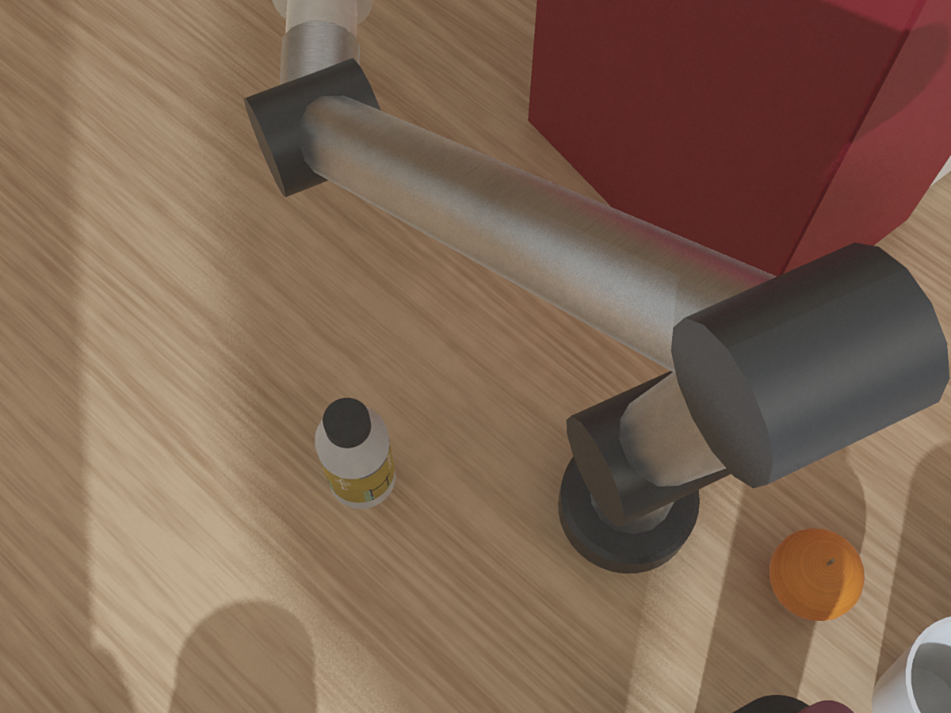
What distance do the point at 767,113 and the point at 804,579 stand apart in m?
0.303

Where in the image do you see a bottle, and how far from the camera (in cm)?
(355, 453), 73.1 cm

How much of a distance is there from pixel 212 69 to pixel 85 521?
40.7 centimetres

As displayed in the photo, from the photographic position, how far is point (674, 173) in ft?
2.643

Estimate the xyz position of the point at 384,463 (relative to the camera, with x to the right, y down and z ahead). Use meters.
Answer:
(-0.061, 0.072, 0.761)

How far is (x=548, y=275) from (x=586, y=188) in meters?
0.399

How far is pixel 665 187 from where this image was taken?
32.61 inches

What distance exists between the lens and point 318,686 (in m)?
0.764

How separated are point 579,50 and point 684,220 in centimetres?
14.6

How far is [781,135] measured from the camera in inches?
26.59

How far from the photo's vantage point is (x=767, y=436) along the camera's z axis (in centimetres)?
41.8

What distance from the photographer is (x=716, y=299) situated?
46.3 cm

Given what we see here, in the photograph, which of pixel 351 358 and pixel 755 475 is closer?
pixel 755 475

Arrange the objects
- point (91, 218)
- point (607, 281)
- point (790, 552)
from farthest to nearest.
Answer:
1. point (91, 218)
2. point (790, 552)
3. point (607, 281)

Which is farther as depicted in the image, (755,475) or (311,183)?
(311,183)

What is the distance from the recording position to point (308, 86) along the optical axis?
0.767 metres

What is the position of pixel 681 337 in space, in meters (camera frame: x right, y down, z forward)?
(0.084, -0.008, 0.459)

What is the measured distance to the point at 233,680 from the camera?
2.511 ft
